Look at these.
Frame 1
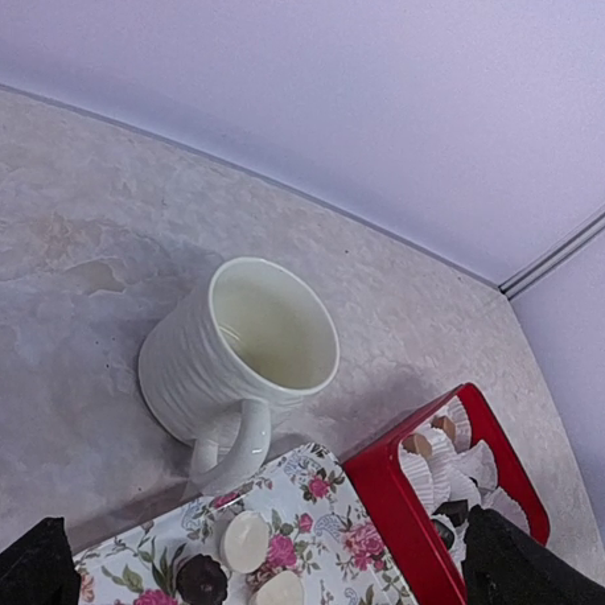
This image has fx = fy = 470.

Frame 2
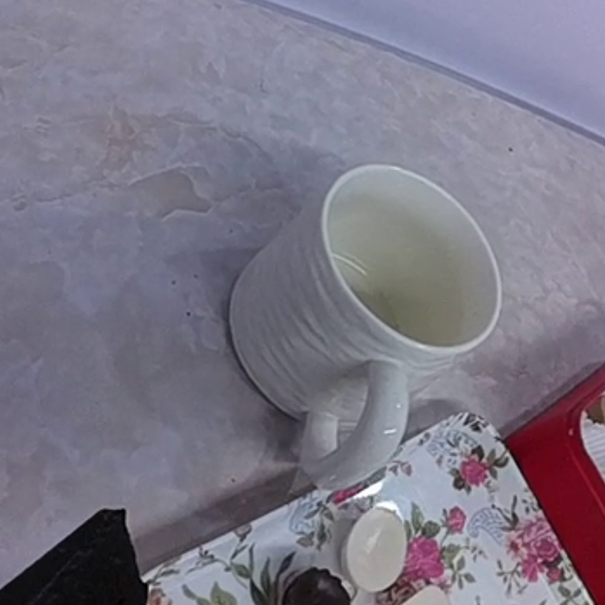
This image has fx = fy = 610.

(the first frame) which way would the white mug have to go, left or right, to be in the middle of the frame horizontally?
right
